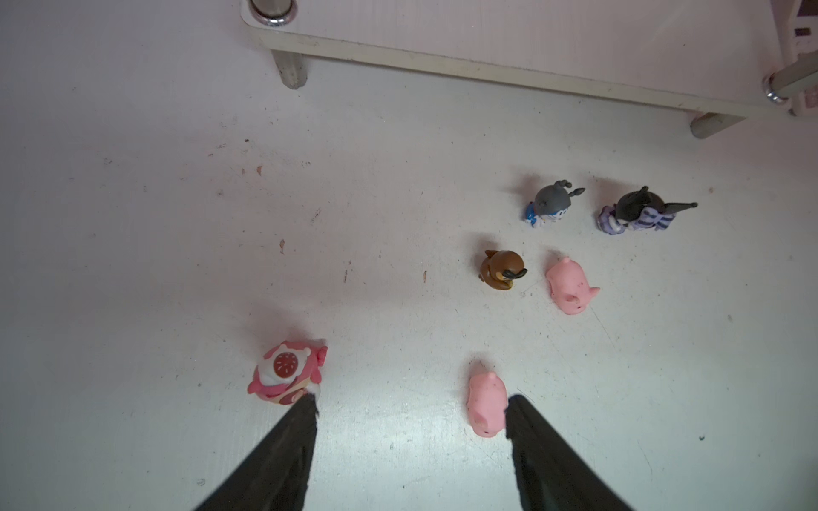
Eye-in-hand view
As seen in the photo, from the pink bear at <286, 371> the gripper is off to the right.
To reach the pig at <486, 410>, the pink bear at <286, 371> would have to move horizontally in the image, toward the right.
